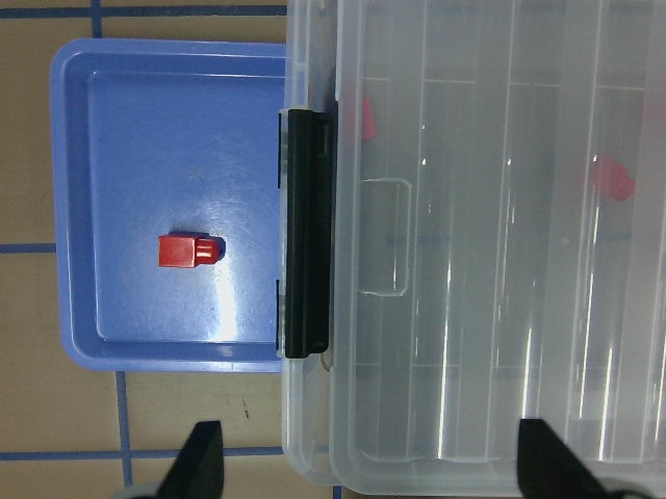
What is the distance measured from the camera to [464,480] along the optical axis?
350 millimetres

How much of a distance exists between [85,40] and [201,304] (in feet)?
0.946

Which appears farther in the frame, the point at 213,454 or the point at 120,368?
the point at 120,368

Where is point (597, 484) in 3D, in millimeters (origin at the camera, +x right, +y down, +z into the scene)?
(60, 55, 111)

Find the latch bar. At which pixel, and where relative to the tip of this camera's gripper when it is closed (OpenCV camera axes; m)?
[306,235], offset (-0.034, -0.068, 0.185)

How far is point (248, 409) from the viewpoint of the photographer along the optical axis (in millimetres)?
540

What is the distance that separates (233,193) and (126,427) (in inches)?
11.46

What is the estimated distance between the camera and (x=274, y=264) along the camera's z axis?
52.1cm

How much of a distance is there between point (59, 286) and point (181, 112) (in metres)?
0.219

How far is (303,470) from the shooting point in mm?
356

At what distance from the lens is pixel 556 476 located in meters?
0.120

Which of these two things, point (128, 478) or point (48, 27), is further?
point (128, 478)

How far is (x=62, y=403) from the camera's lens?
536 mm

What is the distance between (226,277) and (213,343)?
0.249 ft

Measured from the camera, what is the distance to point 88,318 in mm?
516

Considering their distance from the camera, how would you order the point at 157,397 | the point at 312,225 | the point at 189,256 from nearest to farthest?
the point at 312,225
the point at 189,256
the point at 157,397

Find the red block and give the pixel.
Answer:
(187, 251)

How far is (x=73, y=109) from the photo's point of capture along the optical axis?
484 millimetres

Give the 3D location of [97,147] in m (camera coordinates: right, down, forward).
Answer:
(-0.251, -0.107, 0.503)
